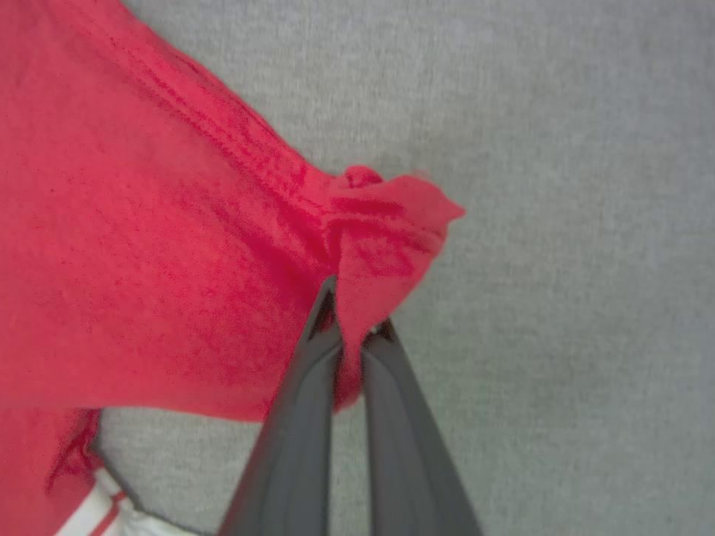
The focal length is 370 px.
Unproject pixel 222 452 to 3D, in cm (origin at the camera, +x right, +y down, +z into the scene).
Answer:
(-5.3, 7.2, 13.9)

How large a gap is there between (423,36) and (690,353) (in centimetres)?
17.6

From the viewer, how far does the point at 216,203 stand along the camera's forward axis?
13.4cm

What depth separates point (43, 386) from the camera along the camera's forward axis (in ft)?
0.439

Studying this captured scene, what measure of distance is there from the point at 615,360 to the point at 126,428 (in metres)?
0.200

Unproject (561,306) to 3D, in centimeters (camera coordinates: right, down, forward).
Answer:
(8.3, 1.6, 15.0)

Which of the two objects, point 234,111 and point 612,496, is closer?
point 234,111

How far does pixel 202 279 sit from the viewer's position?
0.135 metres

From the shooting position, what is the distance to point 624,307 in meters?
0.154

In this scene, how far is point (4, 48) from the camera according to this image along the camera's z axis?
0.121 metres

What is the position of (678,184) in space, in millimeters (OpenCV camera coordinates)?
(137, -35, 155)

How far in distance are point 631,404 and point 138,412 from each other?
203 mm

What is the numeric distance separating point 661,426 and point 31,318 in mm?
266

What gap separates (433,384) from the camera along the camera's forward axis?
0.146 metres

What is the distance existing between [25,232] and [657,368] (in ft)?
0.862

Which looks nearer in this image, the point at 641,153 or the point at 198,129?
the point at 198,129

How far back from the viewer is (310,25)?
134 millimetres

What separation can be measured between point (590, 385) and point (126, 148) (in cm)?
20.7

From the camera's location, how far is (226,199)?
0.439ft

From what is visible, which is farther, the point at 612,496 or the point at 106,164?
the point at 612,496

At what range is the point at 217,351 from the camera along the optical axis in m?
0.138
